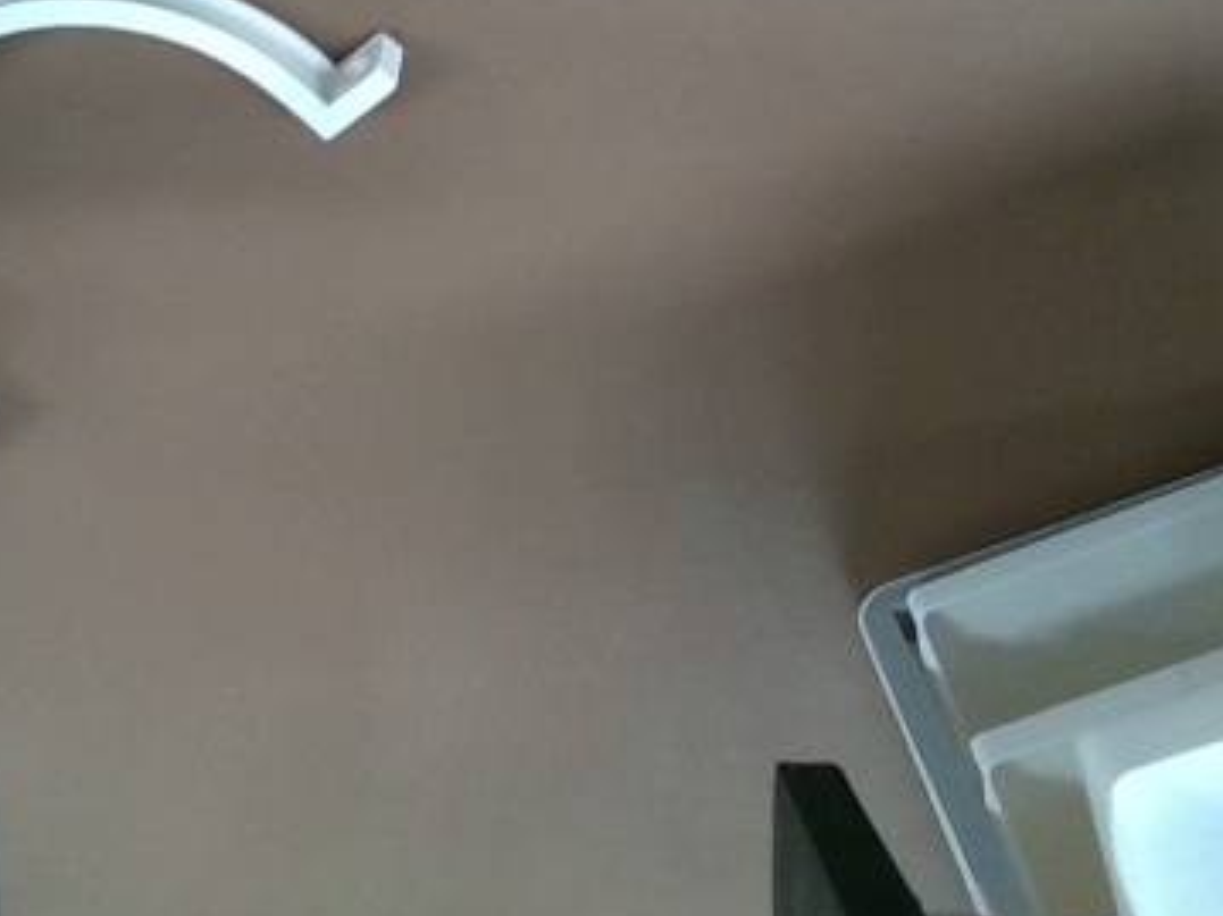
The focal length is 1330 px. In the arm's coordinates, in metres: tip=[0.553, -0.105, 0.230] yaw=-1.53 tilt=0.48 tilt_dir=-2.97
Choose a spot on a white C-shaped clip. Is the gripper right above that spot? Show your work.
White C-shaped clip: pixel (332, 93)
Spot straight below the gripper: (372, 102)
Gap right in the image ≈ -0.011 m
Gap up in the image ≈ 0.001 m
Image right, in the arm's axes = (cos(yaw), sin(yaw)) = (cos(-1.53), sin(-1.53)) = (0.041, -0.999)
Image up, in the arm's axes = (-sin(yaw), cos(yaw)) = (0.999, 0.041)
Move = gap right · image right + gap up · image up = -0.011 · (0.041, -0.999) + 0.001 · (0.999, 0.041) = (0.001, 0.011) m
New position = tip + move = (0.553, -0.105) + (0.001, 0.011) = (0.554, -0.094) m
Distance to move = √(0.001² + 0.011²) = 0.011 m
Lined up (within 0.02 m)? 0.011 < 0.02, so yes
